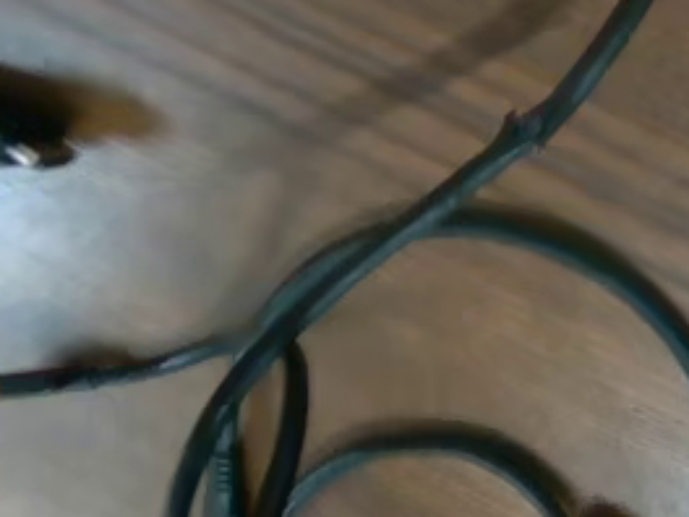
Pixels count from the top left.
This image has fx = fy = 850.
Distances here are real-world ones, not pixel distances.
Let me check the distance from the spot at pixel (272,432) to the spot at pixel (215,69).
Looks like 3.9 inches.
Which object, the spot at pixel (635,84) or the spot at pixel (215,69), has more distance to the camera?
That's the spot at pixel (215,69).
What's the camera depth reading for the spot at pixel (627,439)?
7.9 inches from the camera.
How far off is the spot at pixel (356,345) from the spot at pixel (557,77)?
3.4 inches
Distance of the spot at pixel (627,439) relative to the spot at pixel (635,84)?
About 3.4 inches.
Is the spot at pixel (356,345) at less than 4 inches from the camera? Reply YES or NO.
NO
